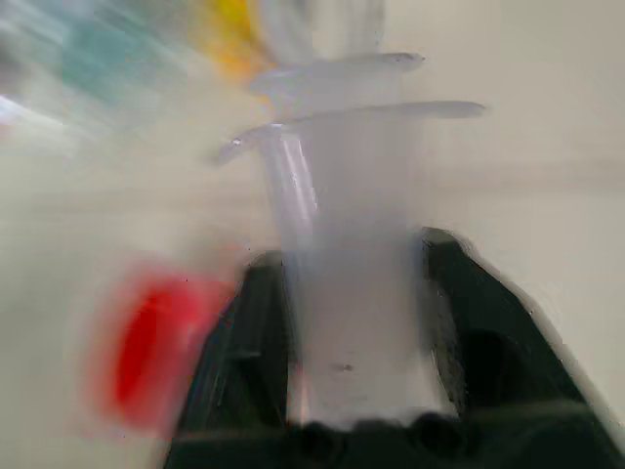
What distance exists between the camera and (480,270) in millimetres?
75

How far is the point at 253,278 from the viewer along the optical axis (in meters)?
0.08

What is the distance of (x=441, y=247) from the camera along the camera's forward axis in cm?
8.1

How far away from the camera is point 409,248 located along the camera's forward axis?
8.8 centimetres
